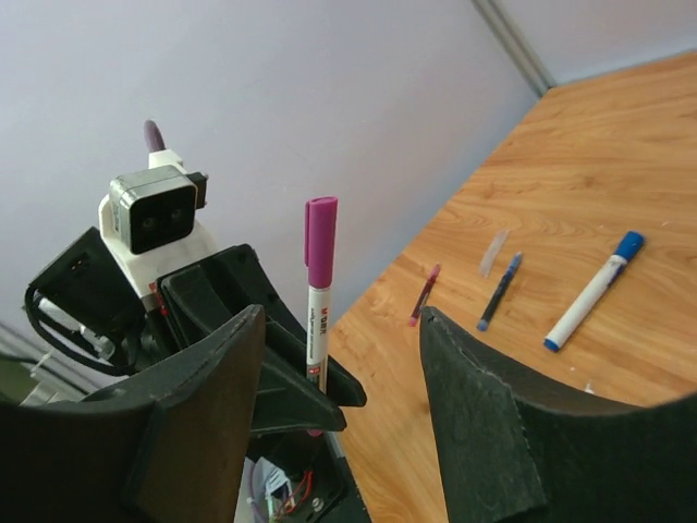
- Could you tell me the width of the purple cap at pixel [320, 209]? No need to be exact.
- 12 millimetres.
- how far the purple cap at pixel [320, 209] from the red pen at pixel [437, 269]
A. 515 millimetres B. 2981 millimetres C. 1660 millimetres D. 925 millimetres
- A.
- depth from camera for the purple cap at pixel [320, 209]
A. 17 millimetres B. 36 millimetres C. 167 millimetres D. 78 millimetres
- C.
